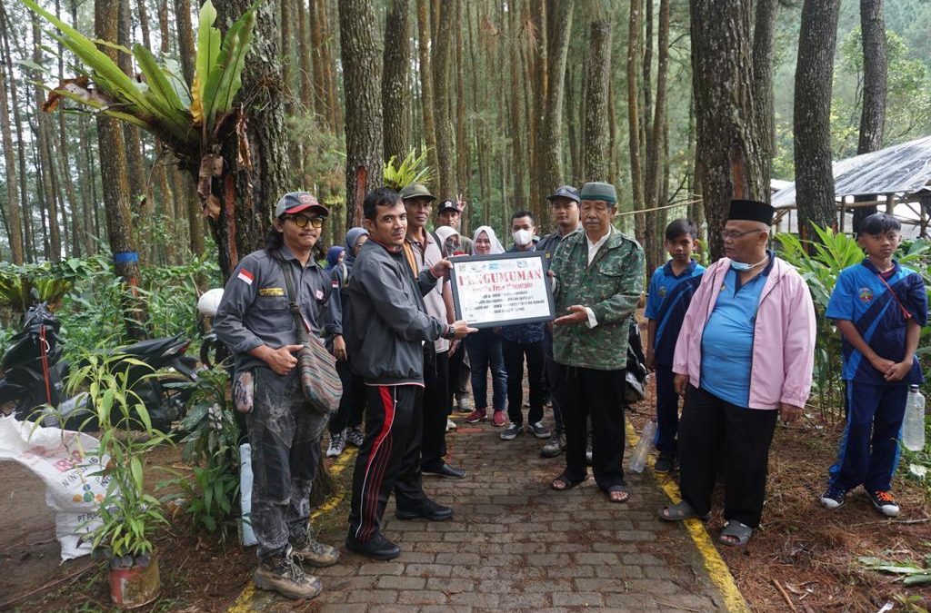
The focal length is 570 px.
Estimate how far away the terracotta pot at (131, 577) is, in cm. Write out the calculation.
Opposite edges: (129, 555), (129, 609)
Actual span ~ 28.3 cm
Apparent span = 609 - 555 = 54 px
Distance from the camera = focal length * actual span / apparent span = 570 * 28.3 / 54 = 298.7 cm
